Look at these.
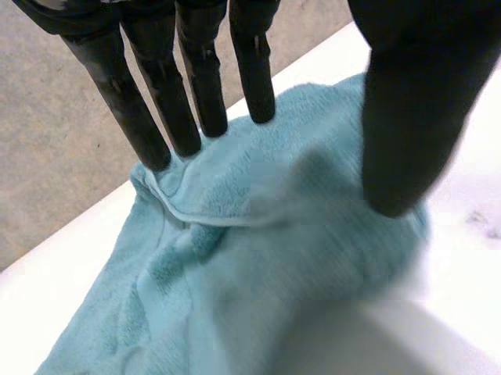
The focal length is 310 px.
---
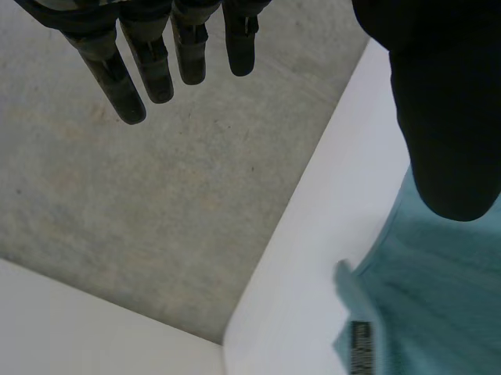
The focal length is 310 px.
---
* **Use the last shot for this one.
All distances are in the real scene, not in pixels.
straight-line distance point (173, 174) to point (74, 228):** 21.2 centimetres.
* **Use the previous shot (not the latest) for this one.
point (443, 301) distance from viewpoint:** 19.7 centimetres.
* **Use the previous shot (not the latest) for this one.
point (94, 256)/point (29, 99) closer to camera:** Point (94, 256).
